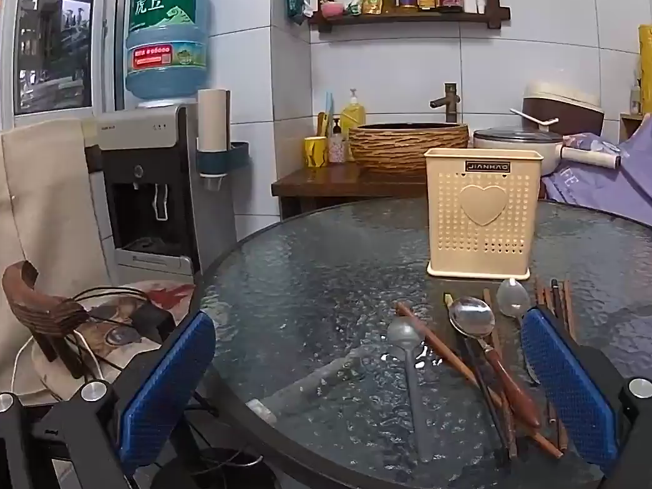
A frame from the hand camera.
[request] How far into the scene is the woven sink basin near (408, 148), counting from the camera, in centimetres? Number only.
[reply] 106.3
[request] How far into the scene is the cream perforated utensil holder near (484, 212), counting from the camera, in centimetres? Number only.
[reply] 44.3
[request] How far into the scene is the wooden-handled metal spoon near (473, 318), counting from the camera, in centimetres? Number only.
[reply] 33.4
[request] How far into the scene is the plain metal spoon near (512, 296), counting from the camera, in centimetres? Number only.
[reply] 37.9
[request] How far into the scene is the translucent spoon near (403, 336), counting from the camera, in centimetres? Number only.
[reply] 34.2
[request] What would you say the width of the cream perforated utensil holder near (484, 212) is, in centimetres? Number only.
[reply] 13.2
